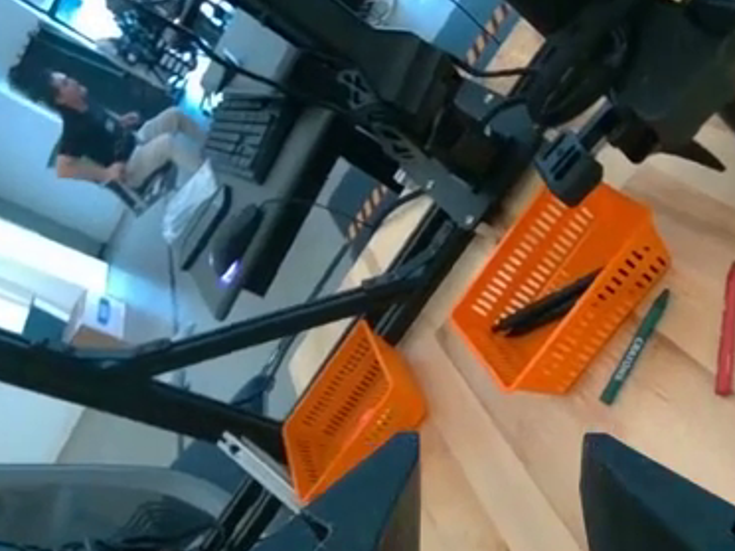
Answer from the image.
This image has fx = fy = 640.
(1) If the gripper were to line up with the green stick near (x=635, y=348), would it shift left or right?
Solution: right
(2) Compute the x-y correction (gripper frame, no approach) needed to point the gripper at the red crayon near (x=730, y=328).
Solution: right 16.1 cm, down 6.9 cm
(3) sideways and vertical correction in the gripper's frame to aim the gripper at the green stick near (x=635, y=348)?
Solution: right 11.7 cm, down 9.7 cm
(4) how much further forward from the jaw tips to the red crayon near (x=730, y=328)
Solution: 27.2 cm
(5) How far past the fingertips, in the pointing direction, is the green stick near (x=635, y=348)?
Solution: 31.2 cm
